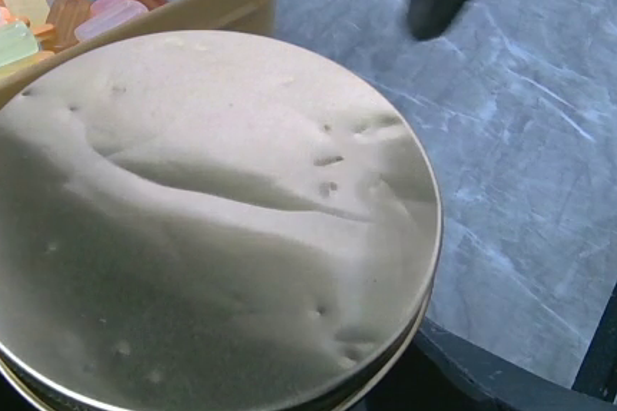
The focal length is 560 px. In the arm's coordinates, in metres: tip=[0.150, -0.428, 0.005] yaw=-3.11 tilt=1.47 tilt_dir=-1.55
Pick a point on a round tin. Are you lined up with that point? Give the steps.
Round tin: pixel (195, 232)
Spot straight below the gripper: (209, 295)
Gap right in the image ≈ -0.002 m
Gap up in the image ≈ -0.021 m (measured parallel to the ground, though from here the point appears above the landing spot)
Image right, in the arm's axes = (cos(yaw), sin(yaw)) = (cos(-3.11), sin(-3.11)) = (-1.000, -0.032)
Image up, in the arm's axes = (-sin(yaw), cos(yaw)) = (0.032, -1.000)
Move = gap right × image right + gap up × image up = -0.002 × (-1.000, -0.032) + (-0.021) × (0.032, -1.000) = (0.001, 0.021) m
Target = tip + move = (0.150, -0.428) + (0.001, 0.021) = (0.151, -0.407) m
Length of the move = √(0.001² + 0.021²) = 0.021 m
Lined up (within 0.02 m)? 0.021 ≥ 0.02, so no
